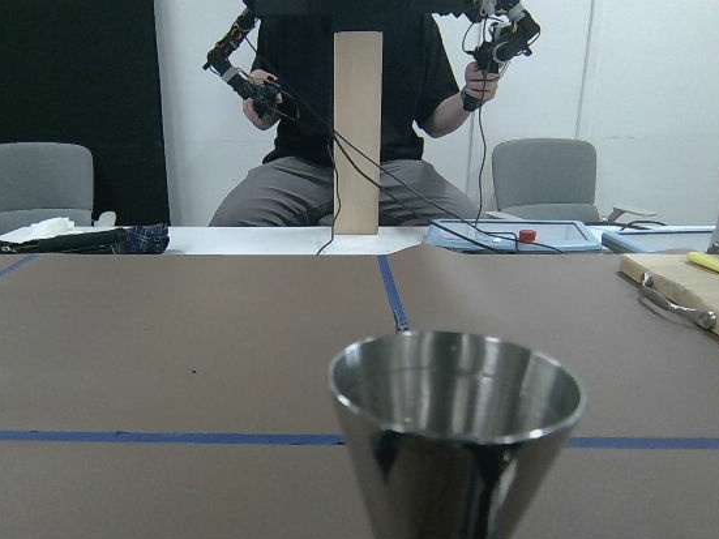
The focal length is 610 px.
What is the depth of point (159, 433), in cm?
32.6
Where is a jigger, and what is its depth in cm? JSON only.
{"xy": [457, 420], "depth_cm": 14.1}
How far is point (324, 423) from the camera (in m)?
0.335
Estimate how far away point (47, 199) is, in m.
2.285
